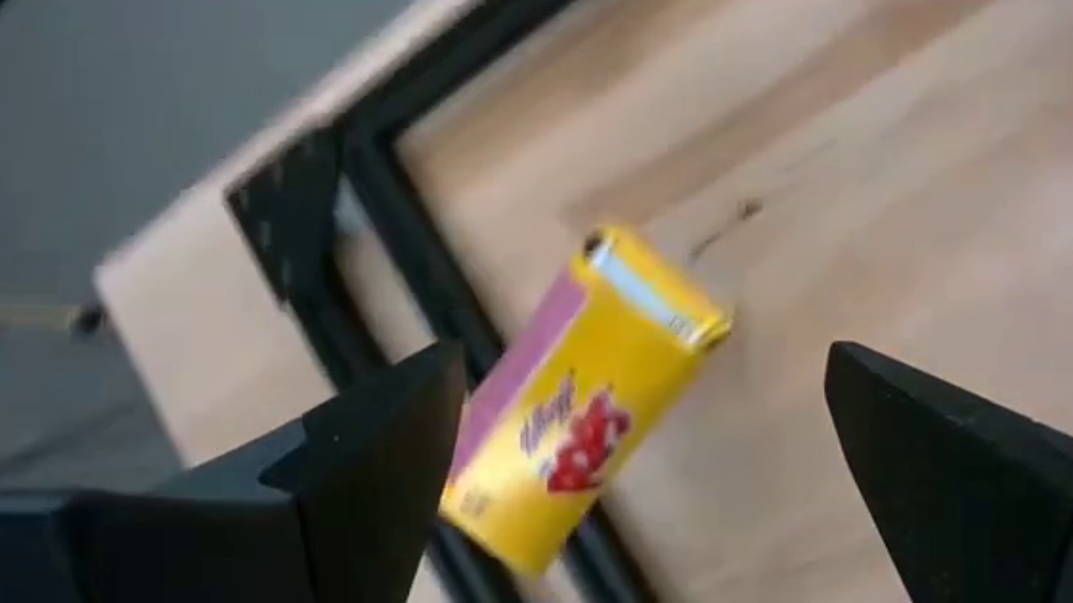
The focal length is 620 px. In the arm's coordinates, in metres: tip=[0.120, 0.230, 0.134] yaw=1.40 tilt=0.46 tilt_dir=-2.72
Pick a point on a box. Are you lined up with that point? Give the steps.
Box: at (553, 431)
Spot straight below the gripper: (671, 360)
Error right in the picture ≈ -0.026 m
Error up in the picture ≈ -0.017 m
Picture right, in the arm's axes = (cos(yaw), sin(yaw)) = (cos(1.40), sin(1.40)) = (0.170, 0.985)
Picture up, in the arm's axes = (-sin(yaw), cos(yaw)) = (-0.985, 0.170)
Move = error right × picture right + error up × picture up = -0.026 × (0.170, 0.985) + (-0.017) × (-0.985, 0.170) = (0.012, -0.028) m
Goal = tip + move = (0.120, 0.230) + (0.012, -0.028) = (0.132, 0.202) m
Distance to move = √(0.012² + (-0.028)²) = 0.030 m
Lined up (within 0.02 m)? 0.030 ≥ 0.02, so no
